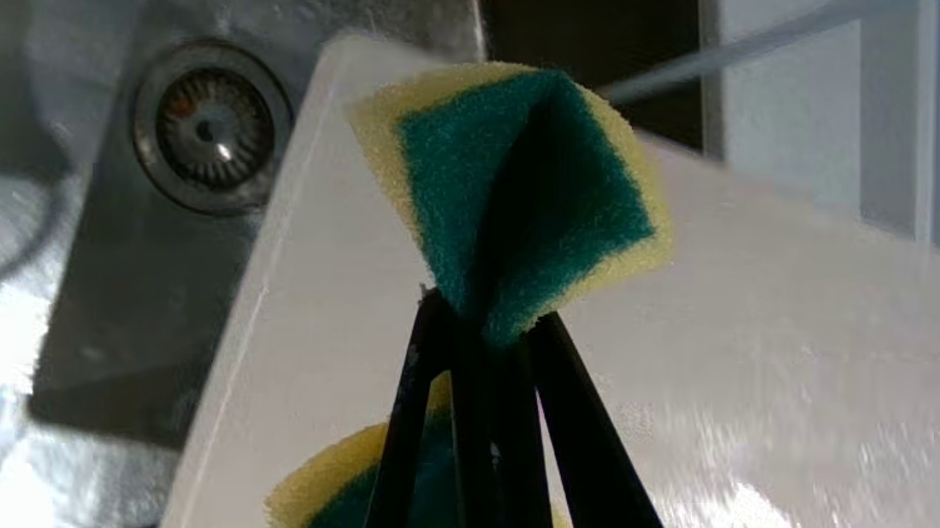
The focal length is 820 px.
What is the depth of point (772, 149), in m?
0.548
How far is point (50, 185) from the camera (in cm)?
50.4
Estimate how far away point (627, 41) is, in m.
0.566
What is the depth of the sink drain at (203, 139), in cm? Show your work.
Real size ~ 11.4 cm
Edges: (183, 205), (233, 48)
Size in pixels = sqrt((233 - 183)**2 + (205 - 48)**2) = 165 px
Depth = focal length * real size / size in pixels = 820 * 11.4 / 165 = 56.7 cm
